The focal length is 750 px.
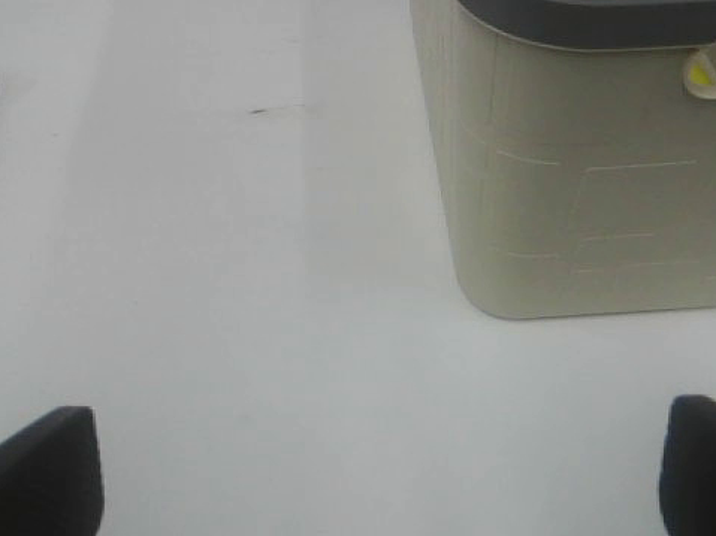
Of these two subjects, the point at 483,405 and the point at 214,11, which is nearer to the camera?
the point at 483,405

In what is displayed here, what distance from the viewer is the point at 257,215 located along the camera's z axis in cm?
48.8

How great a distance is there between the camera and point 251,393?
0.41 meters

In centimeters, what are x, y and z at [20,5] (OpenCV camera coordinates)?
(-28.5, -22.2, 64.3)

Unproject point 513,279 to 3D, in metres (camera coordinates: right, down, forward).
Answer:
(0.083, 0.006, 0.397)

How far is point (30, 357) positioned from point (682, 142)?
1.160ft

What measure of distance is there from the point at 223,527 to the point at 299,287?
146 mm

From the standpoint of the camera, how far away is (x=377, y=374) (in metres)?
0.41

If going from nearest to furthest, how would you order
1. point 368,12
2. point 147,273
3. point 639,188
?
point 639,188
point 147,273
point 368,12

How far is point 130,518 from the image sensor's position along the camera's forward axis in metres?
0.37

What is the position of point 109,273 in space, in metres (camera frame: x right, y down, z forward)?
(-0.151, 0.004, 0.462)

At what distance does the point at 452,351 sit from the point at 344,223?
0.381 ft

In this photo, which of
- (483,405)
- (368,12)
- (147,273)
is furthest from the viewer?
(368,12)

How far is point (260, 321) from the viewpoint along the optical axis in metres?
0.43

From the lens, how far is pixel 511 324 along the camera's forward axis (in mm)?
429

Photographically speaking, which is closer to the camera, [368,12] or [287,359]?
[287,359]

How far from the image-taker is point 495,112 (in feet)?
1.02

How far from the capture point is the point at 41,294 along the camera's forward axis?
0.45m

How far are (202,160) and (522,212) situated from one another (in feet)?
0.84

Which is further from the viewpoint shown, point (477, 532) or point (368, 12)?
point (368, 12)

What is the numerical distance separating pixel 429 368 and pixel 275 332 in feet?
0.30

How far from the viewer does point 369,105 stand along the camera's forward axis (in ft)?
1.81

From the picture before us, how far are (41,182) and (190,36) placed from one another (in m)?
0.18
